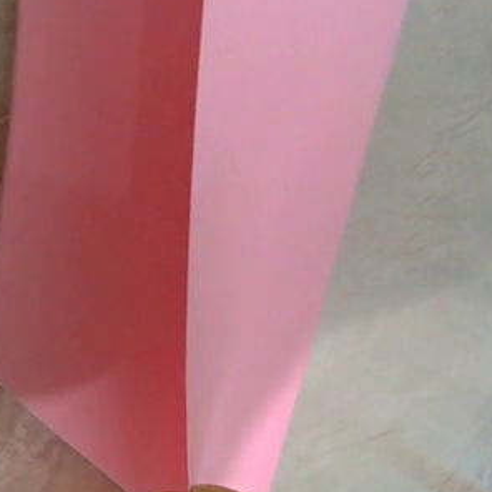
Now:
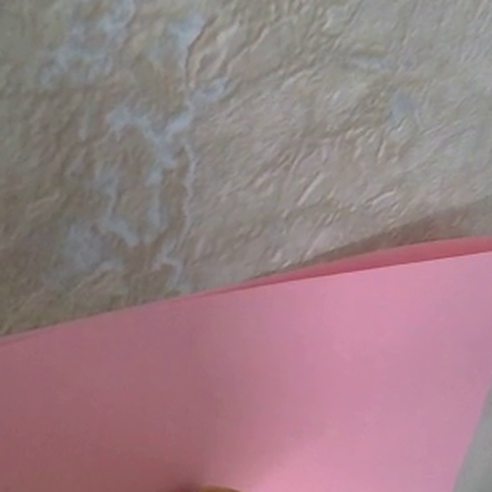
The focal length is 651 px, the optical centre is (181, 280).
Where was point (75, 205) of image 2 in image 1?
out of view
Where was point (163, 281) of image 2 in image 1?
out of view
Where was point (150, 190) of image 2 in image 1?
out of view
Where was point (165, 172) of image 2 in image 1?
out of view
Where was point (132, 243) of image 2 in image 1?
out of view
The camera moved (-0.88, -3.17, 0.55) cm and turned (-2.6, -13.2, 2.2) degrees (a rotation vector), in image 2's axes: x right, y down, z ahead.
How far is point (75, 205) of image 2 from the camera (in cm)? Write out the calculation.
In image 1: out of view, so can't triangulate
Depth by eye ≈ 6.4 cm
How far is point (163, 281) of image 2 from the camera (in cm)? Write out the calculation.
In image 1: out of view, so can't triangulate
Depth by eye ≈ 7.4 cm
